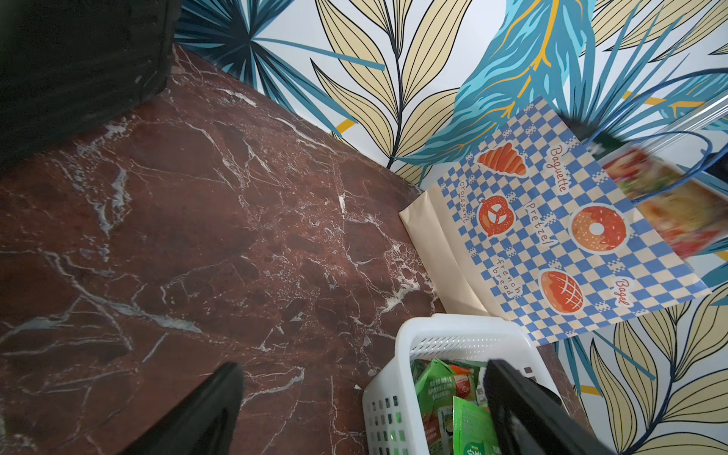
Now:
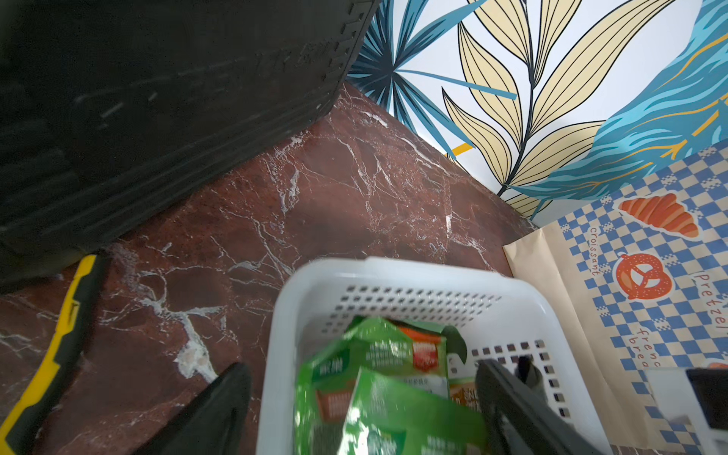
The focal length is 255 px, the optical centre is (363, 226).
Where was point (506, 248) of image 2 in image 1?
[401, 215]
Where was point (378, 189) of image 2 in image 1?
[253, 179]
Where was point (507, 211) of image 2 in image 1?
[398, 181]
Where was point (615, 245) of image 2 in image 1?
[477, 193]
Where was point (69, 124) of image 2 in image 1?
out of view
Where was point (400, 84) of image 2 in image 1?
[263, 56]
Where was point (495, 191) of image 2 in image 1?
[384, 164]
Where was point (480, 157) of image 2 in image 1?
[365, 132]
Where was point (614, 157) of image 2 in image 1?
[470, 120]
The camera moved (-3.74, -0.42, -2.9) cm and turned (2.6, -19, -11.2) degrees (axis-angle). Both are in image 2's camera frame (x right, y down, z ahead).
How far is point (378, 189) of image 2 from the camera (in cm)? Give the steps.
Match in image 1: (253, 179)
Lens distortion: small
With the camera's turn undone = (253, 179) rotated by (-2.6, 19, 11.2) degrees = (353, 183)
Parallax in x = 353 - 378 = -25 px
Pixels from centre = 353 - 363 = -10 px
Depth = (focal length * move right - pixels from centre * move ahead) / parallax = (255 * (-3.74) - (-10) * (-2.9)) / (-25) = (-953.7 - 29) / (-25) = -982.7 / (-25) = 39.3 cm
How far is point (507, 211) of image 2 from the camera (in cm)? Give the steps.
Match in image 1: (398, 181)
Lens distortion: small
With the camera's turn undone = (398, 181) rotated by (-2.6, 19, 11.2) degrees = (499, 206)
Parallax in x = 499 - 507 = -8 px, too small to triangulate
Estimated depth ~ 55.6 cm
